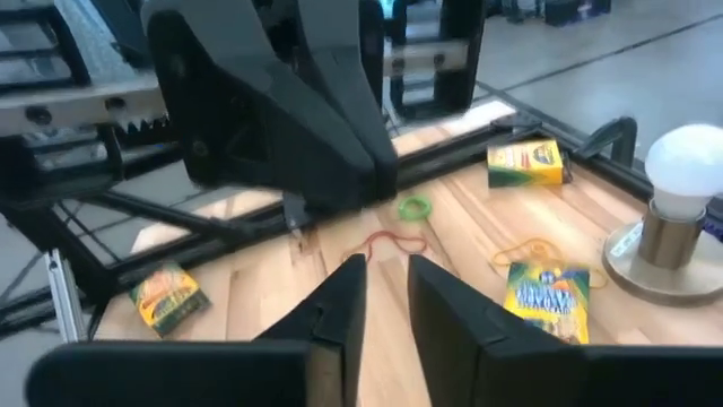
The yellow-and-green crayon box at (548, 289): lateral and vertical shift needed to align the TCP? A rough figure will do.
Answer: right 172 mm, down 143 mm
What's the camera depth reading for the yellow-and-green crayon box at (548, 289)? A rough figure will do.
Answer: 348 mm
